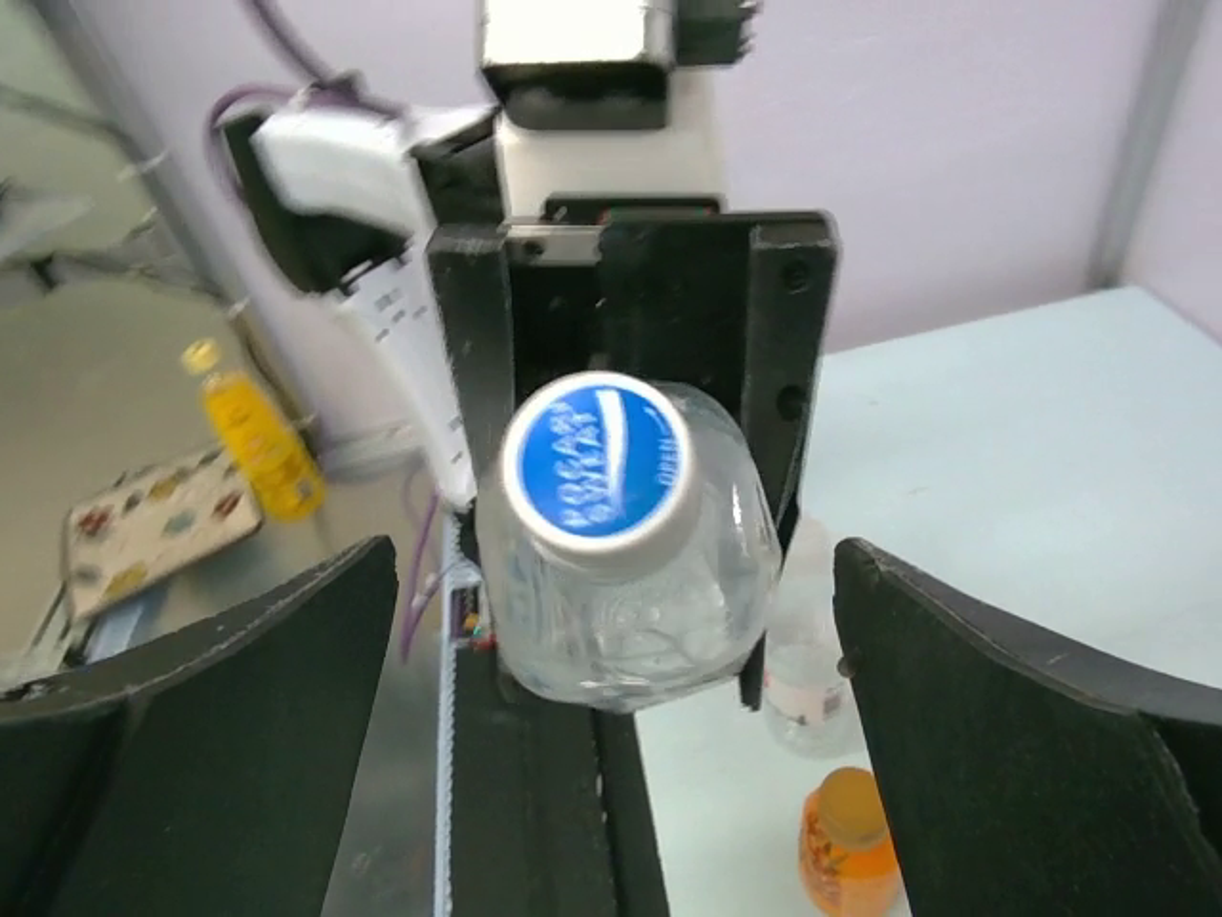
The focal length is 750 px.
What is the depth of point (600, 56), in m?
0.167
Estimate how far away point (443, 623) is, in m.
0.713
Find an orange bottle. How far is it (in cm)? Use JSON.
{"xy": [846, 851], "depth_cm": 42.0}
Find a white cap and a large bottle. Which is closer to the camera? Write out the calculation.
White cap: pixel (600, 476), depth ≈ 11.8 cm
Large bottle: pixel (808, 696), depth ≈ 49.0 cm
Comparison: 11.8 < 49.0
Answer: white cap
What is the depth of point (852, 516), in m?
0.725
